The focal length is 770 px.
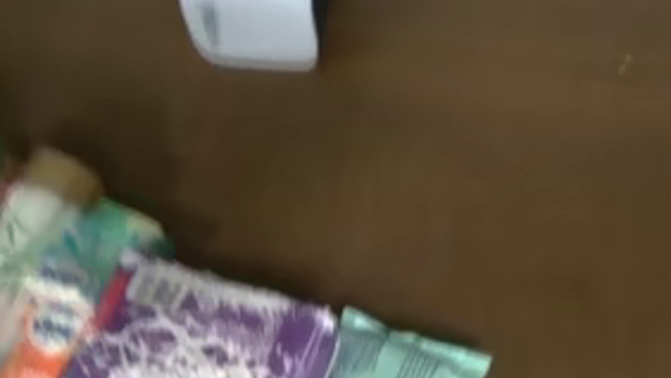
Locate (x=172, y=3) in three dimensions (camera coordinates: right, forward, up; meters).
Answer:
(-0.118, 0.596, 0.134)

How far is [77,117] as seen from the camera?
1.845 ft

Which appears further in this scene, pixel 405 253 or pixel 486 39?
pixel 486 39

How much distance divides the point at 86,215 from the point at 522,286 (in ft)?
0.861

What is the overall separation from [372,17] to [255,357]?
0.271 metres

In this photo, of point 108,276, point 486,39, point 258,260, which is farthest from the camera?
point 486,39

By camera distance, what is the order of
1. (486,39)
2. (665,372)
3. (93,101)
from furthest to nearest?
(93,101)
(486,39)
(665,372)

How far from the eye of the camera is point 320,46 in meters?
0.533

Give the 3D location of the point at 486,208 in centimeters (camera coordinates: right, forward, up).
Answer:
(9.3, 46.6, -1.2)

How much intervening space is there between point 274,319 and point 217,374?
0.131 ft

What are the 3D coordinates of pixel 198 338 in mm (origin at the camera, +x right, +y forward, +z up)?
(-69, 394, -77)

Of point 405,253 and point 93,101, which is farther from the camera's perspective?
point 93,101

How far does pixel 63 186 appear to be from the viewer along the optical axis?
47.7cm

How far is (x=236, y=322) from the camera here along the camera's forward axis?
15.61 inches

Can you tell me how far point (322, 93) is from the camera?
0.531 metres

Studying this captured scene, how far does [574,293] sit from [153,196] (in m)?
0.275

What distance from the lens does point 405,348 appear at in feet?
1.310

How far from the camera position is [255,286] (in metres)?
0.472

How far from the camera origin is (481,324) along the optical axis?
432mm

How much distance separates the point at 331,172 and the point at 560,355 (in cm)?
18.4

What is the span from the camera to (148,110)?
0.552 metres
